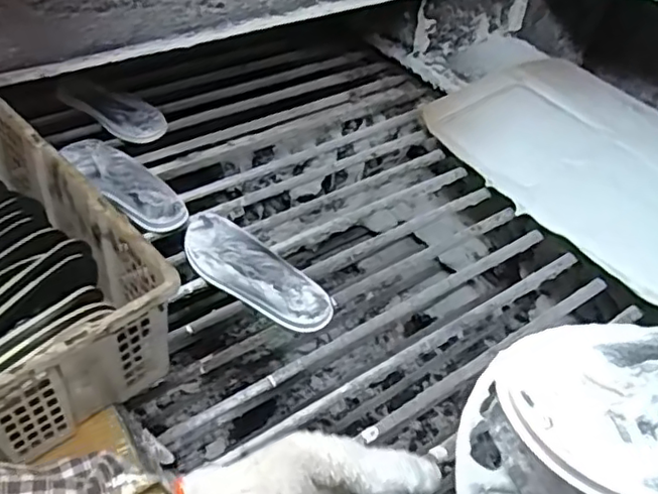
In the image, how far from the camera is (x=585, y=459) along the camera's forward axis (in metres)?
0.301

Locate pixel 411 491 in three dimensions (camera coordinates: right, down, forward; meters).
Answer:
(0.057, 0.168, 0.432)

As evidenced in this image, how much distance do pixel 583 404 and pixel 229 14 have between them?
0.907m

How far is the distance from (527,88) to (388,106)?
0.963ft

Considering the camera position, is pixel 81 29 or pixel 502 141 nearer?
pixel 81 29

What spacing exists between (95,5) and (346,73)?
0.634m

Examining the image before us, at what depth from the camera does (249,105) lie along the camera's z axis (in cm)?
130.6

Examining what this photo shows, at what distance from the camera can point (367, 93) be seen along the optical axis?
54.21 inches

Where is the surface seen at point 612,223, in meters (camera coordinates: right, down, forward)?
(0.473, -0.040, 1.049)

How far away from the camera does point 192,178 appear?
1.117 metres

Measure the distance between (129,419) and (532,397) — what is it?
54.9 centimetres

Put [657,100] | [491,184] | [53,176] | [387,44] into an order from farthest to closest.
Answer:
[657,100] → [387,44] → [491,184] → [53,176]

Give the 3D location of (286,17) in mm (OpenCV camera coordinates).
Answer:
(-75, -407, 1113)

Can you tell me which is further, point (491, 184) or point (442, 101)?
point (442, 101)

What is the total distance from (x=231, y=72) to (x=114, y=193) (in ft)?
1.599

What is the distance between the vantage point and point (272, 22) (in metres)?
1.094

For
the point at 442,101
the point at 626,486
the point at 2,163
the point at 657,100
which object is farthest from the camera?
the point at 657,100

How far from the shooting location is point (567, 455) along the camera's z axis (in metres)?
0.301

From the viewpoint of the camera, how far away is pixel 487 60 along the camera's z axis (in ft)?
4.814

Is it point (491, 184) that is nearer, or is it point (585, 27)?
point (491, 184)

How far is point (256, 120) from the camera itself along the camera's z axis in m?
1.271

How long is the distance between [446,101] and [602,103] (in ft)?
1.061

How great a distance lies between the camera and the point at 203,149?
1184 mm
